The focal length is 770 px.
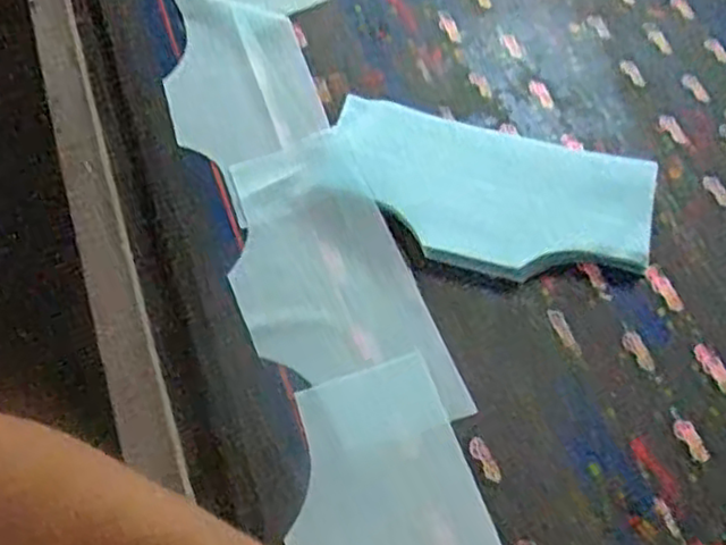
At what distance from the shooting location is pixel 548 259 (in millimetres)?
652

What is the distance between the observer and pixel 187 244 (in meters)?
0.655

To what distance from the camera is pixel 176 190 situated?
0.685 metres

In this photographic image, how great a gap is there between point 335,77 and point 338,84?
0.011m

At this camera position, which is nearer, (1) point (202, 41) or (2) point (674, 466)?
(2) point (674, 466)

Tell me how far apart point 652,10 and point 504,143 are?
286 mm

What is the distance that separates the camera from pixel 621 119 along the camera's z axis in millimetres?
756

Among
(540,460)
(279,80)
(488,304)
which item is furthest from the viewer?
(279,80)

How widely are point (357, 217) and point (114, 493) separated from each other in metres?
0.357

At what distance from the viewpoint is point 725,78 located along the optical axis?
0.802 metres

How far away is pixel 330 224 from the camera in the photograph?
65.8 cm

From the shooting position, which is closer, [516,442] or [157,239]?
[516,442]

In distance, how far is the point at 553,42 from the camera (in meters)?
0.808

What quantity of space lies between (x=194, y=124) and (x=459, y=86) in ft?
0.861

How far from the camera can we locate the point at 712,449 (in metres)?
0.579

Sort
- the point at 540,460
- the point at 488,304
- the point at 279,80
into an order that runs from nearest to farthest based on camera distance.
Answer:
1. the point at 540,460
2. the point at 488,304
3. the point at 279,80

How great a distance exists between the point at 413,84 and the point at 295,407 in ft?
1.146

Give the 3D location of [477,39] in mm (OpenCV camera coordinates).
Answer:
(119, -244, 802)

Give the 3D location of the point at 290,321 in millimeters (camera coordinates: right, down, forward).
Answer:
(-58, 39, 612)

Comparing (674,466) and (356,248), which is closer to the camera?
(674,466)

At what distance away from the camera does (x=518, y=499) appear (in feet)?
1.810

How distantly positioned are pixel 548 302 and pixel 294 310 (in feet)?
0.687

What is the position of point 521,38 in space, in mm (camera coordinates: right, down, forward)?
(167, -247, 809)
